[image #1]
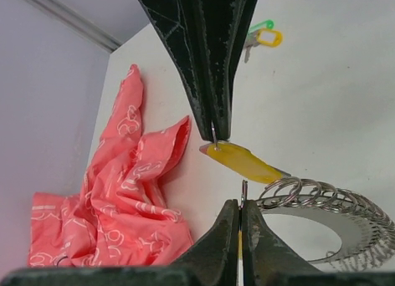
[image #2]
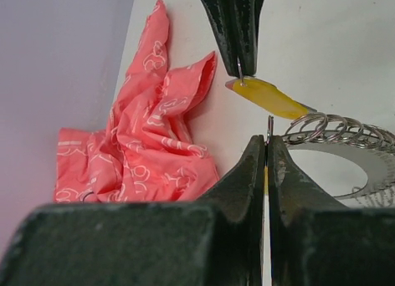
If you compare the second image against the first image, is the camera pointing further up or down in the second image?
down
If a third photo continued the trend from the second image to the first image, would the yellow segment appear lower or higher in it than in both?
lower
